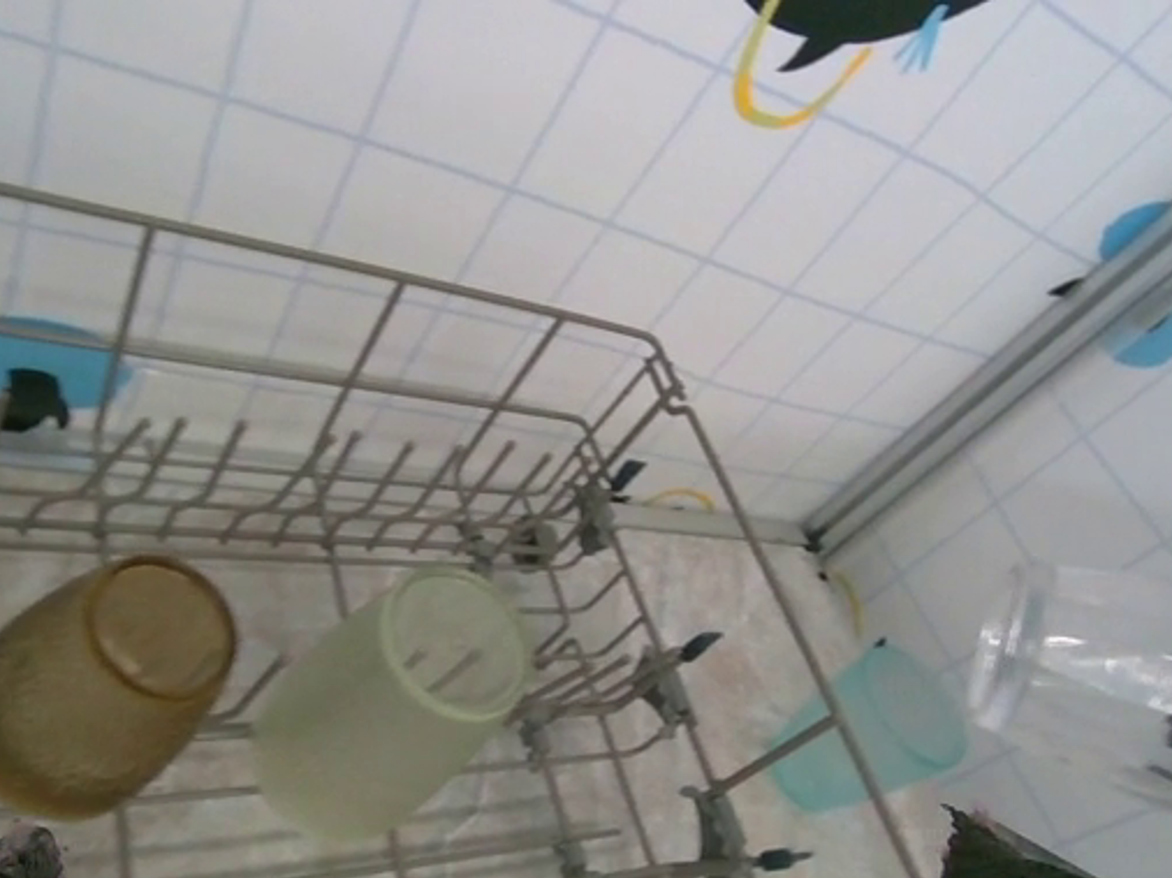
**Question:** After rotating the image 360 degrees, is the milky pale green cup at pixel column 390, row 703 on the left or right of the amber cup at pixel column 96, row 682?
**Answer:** Right

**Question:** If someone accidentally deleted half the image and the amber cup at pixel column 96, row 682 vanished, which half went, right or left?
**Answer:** Left

